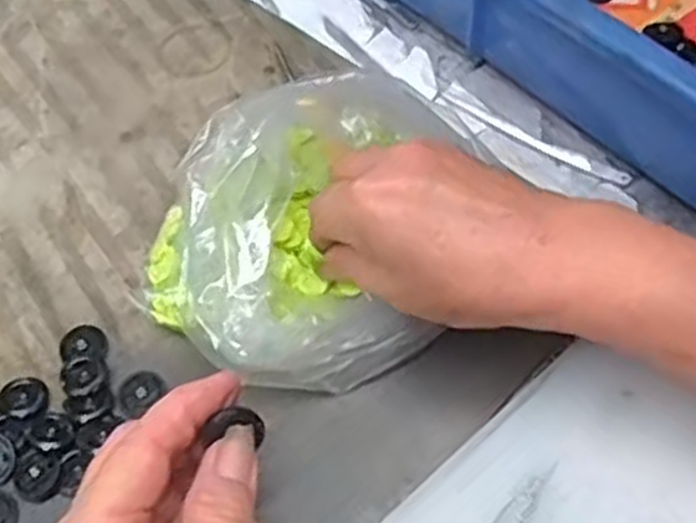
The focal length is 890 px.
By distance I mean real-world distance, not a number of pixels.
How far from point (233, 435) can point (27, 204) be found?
194mm

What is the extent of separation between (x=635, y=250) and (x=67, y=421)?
22.6 centimetres

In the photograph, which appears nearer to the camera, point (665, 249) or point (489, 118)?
point (665, 249)

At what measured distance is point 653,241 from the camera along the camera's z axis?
31.2cm

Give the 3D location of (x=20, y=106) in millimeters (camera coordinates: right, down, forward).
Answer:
(-171, -81, 457)

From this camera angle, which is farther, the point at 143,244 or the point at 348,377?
the point at 143,244

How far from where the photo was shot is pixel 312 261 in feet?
1.28

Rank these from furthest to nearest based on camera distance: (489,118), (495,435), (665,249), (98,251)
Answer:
(489,118)
(98,251)
(495,435)
(665,249)

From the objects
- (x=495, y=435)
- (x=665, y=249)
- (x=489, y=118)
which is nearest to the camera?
(x=665, y=249)

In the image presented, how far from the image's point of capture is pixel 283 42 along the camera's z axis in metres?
0.48

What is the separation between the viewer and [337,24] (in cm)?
48.9

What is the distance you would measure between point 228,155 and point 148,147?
0.408ft

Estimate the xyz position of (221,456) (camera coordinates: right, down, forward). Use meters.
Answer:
(-0.041, 0.063, 0.286)

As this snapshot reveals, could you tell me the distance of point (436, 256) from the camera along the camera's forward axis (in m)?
0.31

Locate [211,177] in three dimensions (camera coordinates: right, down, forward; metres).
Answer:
(-0.051, -0.031, 0.329)

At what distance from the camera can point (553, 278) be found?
306mm

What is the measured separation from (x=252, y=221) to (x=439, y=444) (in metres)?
0.12

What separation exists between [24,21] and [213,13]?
0.11 meters

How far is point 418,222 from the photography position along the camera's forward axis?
31.5 cm

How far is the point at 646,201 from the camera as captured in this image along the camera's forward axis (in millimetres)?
420

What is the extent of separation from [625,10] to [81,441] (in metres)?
0.35

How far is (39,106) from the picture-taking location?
0.46 metres
